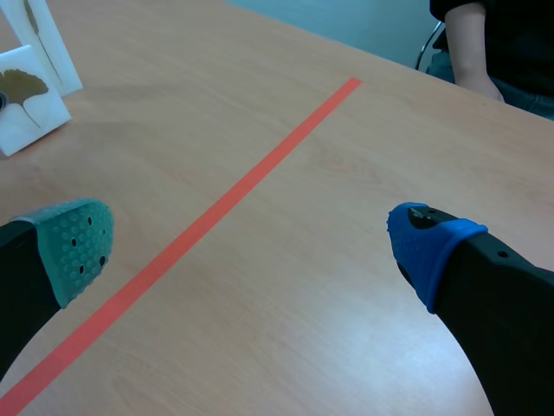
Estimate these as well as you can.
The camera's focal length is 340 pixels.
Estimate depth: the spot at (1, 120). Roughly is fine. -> 0.38 metres.
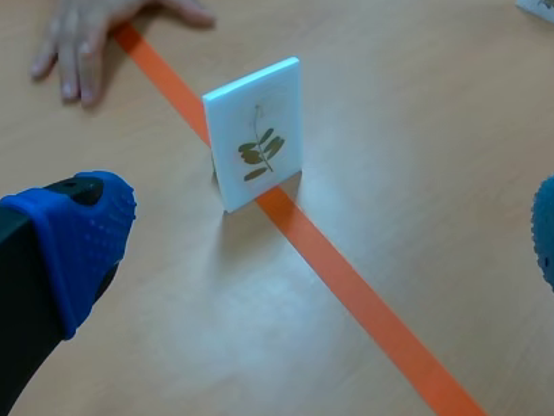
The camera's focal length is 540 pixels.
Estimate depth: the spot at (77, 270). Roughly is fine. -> 0.10 metres.
